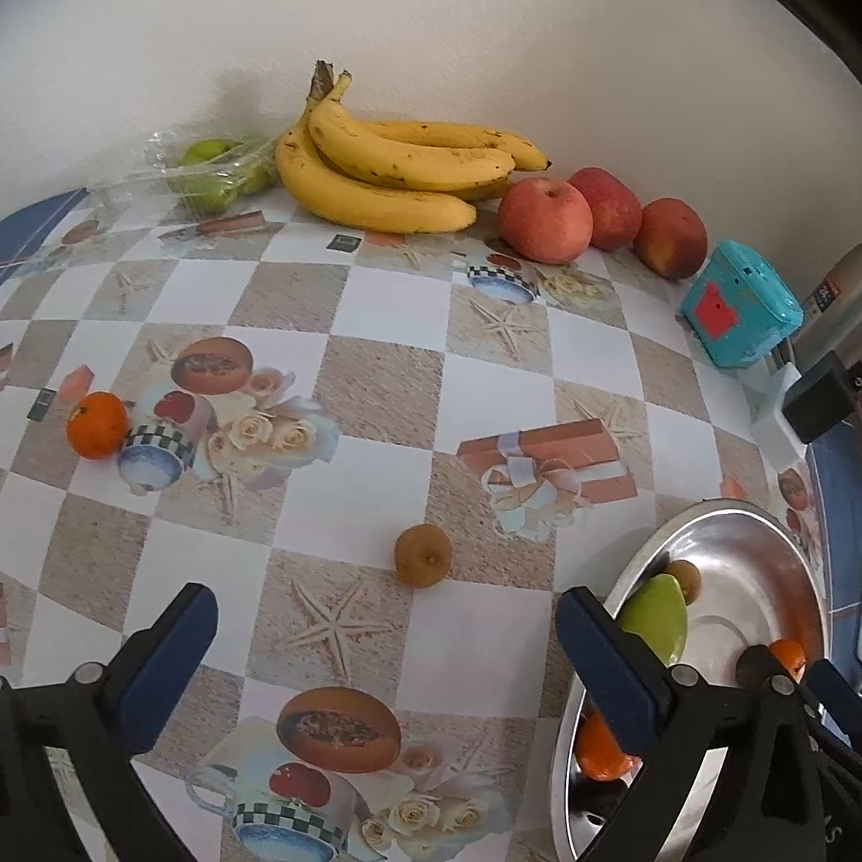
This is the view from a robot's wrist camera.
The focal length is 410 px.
1. From the camera's perspective, is 'to the right of the mandarin at (96,425)' a wrong description of where the brown kiwi is?
no
2. To centre the mandarin at (96,425) in the next shot, should the wrist yaw left or right?
left
